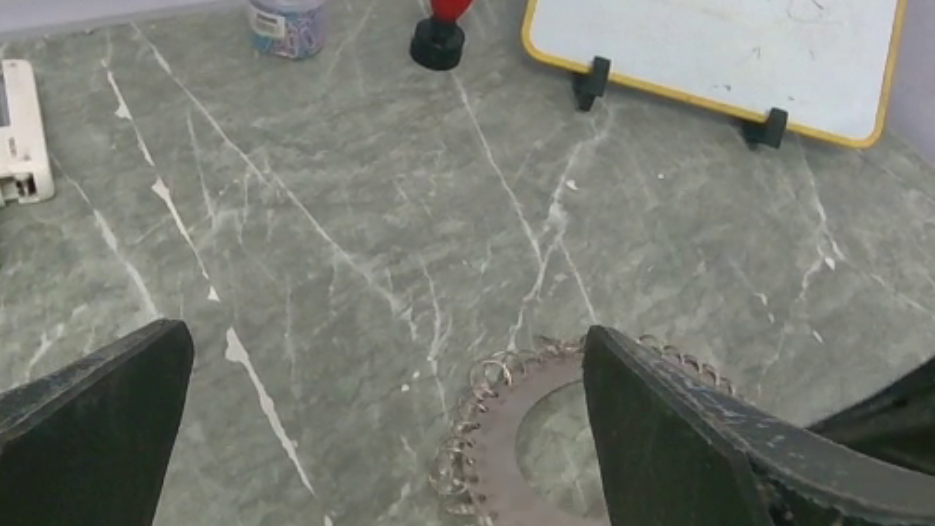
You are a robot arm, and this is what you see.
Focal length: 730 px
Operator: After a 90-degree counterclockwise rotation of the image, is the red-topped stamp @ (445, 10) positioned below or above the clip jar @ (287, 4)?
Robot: above
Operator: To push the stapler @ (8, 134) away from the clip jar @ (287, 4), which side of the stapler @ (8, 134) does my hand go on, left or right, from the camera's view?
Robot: right
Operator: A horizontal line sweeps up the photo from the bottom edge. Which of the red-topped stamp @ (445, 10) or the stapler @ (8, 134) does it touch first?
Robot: the stapler
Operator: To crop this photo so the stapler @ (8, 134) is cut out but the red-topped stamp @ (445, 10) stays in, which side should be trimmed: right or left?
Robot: left
